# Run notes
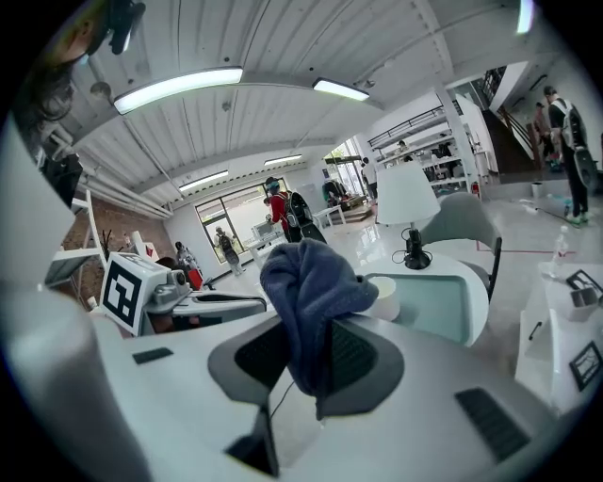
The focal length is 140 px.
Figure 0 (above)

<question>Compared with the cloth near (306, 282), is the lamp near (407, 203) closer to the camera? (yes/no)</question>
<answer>No.</answer>
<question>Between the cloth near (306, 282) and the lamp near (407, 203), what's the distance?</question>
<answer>41 cm.</answer>
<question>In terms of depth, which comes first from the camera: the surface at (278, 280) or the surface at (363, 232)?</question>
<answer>The surface at (278, 280).</answer>
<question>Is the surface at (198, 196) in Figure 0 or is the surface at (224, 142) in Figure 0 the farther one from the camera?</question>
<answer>The surface at (198, 196) in Figure 0.</answer>
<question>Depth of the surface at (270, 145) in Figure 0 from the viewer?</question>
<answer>311 cm.</answer>
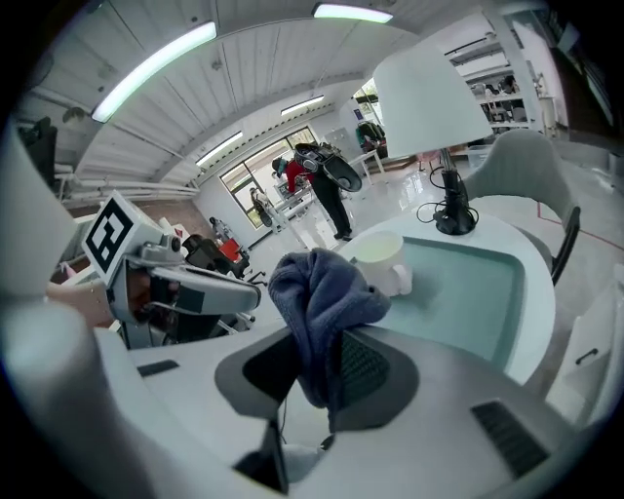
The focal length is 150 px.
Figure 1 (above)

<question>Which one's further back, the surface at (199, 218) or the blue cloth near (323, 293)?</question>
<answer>The surface at (199, 218).</answer>
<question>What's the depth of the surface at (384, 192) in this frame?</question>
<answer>248 cm.</answer>
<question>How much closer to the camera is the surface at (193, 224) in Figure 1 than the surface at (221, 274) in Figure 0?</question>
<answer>76 cm.</answer>
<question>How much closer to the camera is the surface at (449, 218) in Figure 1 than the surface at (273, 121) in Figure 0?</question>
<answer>202 cm.</answer>
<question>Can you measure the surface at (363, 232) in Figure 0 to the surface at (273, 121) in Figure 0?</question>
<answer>297 cm.</answer>
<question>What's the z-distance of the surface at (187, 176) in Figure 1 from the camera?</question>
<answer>290 cm.</answer>
